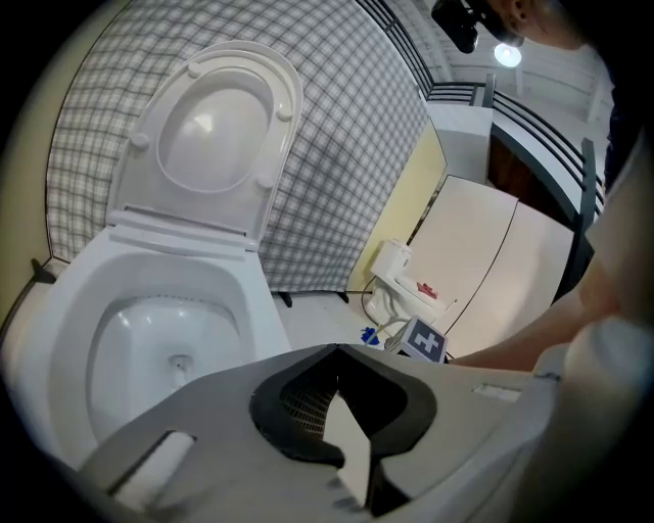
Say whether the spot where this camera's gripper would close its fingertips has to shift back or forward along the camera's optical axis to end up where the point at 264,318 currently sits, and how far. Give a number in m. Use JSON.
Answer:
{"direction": "forward", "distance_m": 0.109}

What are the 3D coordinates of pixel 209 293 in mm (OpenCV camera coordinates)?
(-262, 68, 288)

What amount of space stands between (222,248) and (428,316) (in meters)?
1.185

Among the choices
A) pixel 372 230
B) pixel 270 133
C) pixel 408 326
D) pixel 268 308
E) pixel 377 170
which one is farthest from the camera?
pixel 372 230

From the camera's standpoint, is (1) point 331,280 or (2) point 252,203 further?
(1) point 331,280

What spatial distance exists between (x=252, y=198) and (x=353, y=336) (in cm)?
92.1

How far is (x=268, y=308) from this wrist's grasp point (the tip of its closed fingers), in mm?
172

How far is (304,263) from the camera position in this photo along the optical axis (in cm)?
91.2

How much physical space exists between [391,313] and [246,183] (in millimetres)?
1260

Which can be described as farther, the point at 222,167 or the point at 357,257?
the point at 357,257

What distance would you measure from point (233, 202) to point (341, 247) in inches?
30.98

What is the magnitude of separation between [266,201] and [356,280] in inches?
44.03

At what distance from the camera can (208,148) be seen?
0.261 m

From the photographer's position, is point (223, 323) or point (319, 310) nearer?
point (223, 323)

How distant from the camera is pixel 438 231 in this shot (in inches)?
59.21

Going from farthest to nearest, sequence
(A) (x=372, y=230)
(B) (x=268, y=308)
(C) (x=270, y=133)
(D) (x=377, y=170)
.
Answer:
(A) (x=372, y=230) → (D) (x=377, y=170) → (C) (x=270, y=133) → (B) (x=268, y=308)

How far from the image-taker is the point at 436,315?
885 millimetres

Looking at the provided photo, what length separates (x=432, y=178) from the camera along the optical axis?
1.276 m

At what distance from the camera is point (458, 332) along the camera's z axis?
1.254m

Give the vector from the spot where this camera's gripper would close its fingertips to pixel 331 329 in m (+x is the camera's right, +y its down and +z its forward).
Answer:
(0.008, 0.355, 0.790)

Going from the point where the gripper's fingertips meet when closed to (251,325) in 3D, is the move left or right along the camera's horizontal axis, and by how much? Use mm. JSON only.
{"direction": "left", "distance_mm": 117}

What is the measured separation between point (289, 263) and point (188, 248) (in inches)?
24.06

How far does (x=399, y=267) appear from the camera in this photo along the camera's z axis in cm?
115.4

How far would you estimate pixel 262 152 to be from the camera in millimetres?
297

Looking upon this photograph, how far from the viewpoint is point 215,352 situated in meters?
0.274

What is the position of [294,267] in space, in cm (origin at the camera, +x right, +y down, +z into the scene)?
(-20.0, 2.5, 88.7)

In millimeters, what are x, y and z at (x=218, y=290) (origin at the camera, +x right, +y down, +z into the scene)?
(-235, 59, 284)
